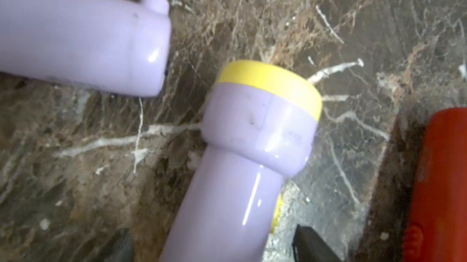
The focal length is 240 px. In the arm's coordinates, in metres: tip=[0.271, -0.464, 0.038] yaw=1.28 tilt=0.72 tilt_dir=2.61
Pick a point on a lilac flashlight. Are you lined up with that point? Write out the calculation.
Lilac flashlight: at (245, 168)
Where the gripper would land if lowered vertically: (213, 241)
Error right in the image ≈ 0.008 m
Error up in the image ≈ 0.025 m
Image right, in the arm's axes = (cos(yaw), sin(yaw)) = (cos(1.28), sin(1.28)) = (0.287, 0.958)
Image up, in the arm's axes = (-sin(yaw), cos(yaw)) = (-0.958, 0.287)
Move = error right × image right + error up × image up = 0.008 × (0.287, 0.958) + 0.025 × (-0.958, 0.287) = (-0.022, 0.015) m
Target = tip + move = (0.271, -0.464) + (-0.022, 0.015) = (0.249, -0.449) m
Length of the move = √((-0.022)² + 0.015²) = 0.027 m
Lined up (within 0.02 m)? 0.027 ≥ 0.02, so no
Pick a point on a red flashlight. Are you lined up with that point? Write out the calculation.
Red flashlight: at (461, 206)
Where the gripper would land if lowered vertically: (213, 241)
Error right in the image ≈ 0.116 m
Error up in the image ≈ 0.009 m
Image right, in the arm's axes = (cos(yaw), sin(yaw)) = (cos(1.28), sin(1.28)) = (0.287, 0.958)
Image up, in the arm's axes = (-sin(yaw), cos(yaw)) = (-0.958, 0.287)
Move = error right × image right + error up × image up = 0.116 × (0.287, 0.958) + 0.009 × (-0.958, 0.287) = (0.025, 0.114) m
Target = tip + move = (0.271, -0.464) + (0.025, 0.114) = (0.296, -0.350) m
Length of the move = √(0.025² + 0.114²) = 0.117 m
Lined up (within 0.02 m)? 0.117 ≥ 0.02, so no
